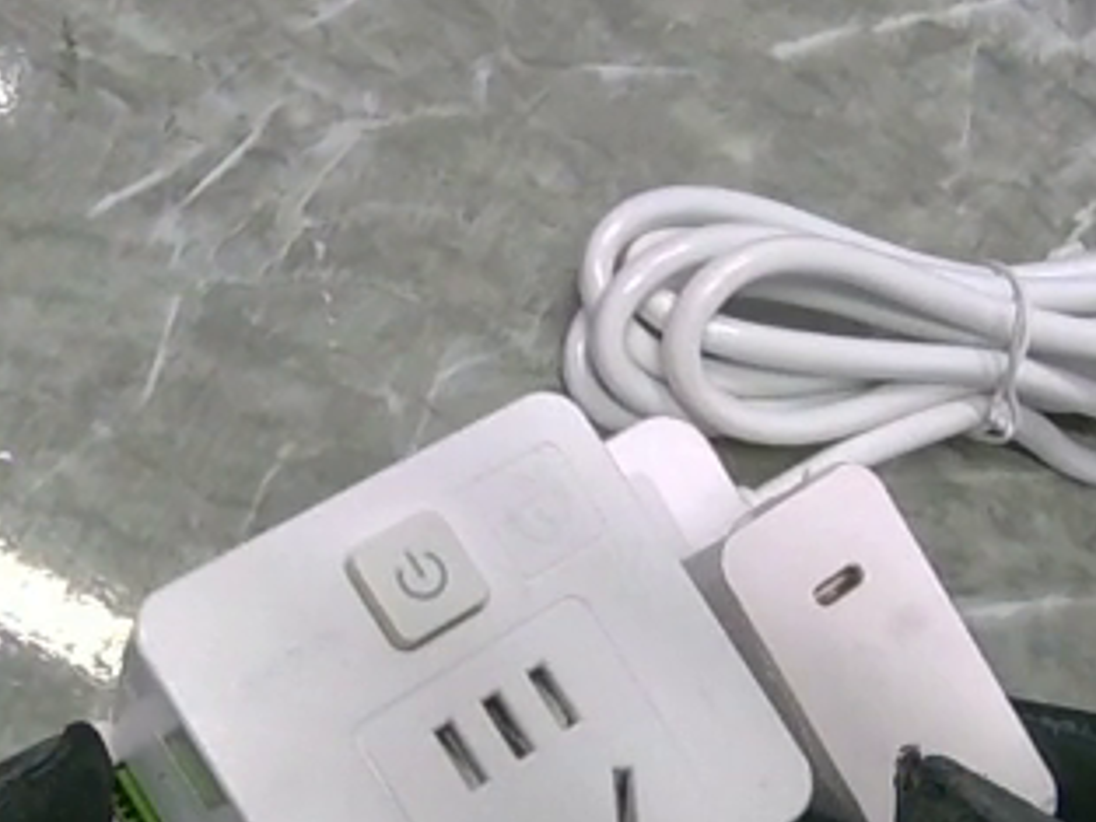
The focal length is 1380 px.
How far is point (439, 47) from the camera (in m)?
0.265
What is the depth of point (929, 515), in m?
0.289
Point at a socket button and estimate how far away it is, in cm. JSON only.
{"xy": [411, 571], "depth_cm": 14.8}
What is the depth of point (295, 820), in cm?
13.9
